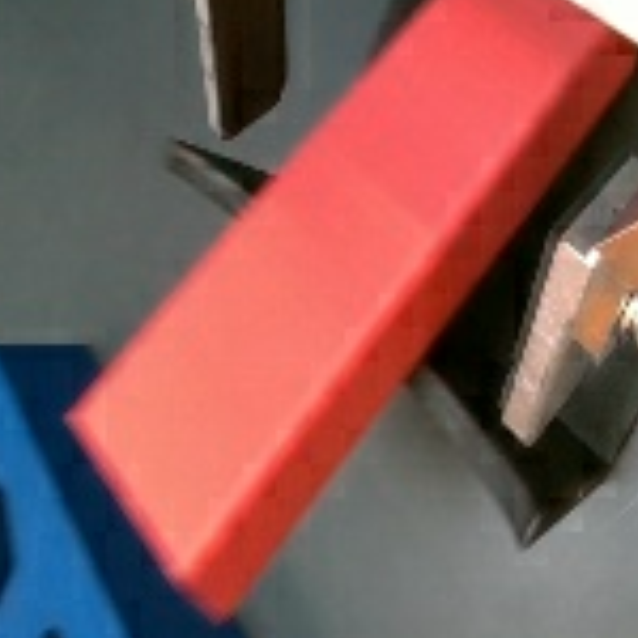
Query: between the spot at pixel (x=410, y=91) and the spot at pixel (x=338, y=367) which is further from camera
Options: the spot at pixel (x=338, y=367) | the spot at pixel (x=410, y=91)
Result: the spot at pixel (x=410, y=91)
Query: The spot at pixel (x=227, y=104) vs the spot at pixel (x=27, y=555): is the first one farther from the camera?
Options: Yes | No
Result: No
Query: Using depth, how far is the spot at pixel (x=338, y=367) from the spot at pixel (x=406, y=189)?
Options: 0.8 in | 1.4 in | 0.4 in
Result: 1.4 in
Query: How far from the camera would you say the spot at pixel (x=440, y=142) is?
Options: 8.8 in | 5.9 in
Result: 5.9 in
